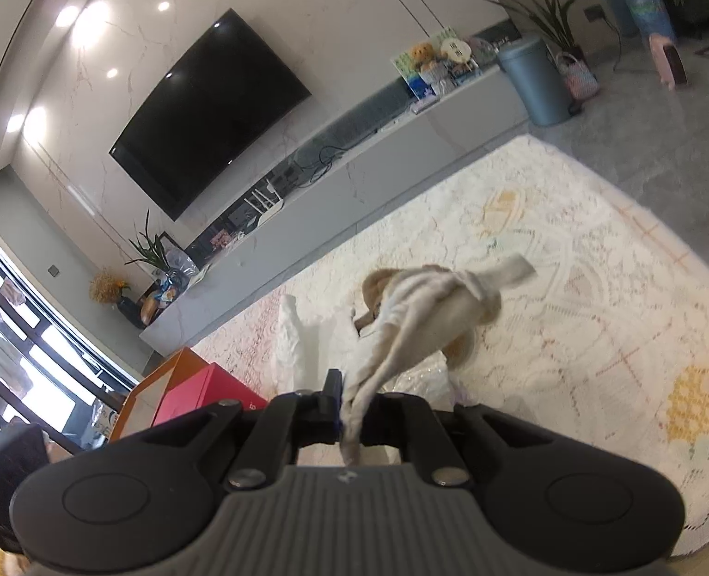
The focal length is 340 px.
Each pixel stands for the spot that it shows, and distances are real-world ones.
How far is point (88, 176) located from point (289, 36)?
1.748 meters

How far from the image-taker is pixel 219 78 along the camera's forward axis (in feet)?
4.908

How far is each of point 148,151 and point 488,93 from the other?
1.923 meters

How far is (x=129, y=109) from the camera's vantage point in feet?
5.384

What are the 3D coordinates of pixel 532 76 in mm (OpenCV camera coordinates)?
(767, -913, 1141)

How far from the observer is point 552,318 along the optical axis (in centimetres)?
25.8

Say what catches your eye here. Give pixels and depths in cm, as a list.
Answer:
- grey TV console (355,159): 164.1 cm
- blue bin (535,80): 114.9 cm

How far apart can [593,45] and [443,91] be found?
1120mm

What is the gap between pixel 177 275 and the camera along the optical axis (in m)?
2.226

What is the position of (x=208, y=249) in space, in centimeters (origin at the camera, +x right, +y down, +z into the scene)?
(-101.9, -27.1, 227.1)

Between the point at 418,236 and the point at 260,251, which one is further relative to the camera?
the point at 260,251

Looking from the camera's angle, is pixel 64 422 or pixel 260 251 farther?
pixel 64 422

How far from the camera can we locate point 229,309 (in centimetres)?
222.9

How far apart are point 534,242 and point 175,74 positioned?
78.15 inches

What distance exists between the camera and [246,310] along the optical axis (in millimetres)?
738

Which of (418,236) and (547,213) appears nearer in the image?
(547,213)

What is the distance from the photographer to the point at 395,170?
1.669 m

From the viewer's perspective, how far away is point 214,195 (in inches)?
79.75
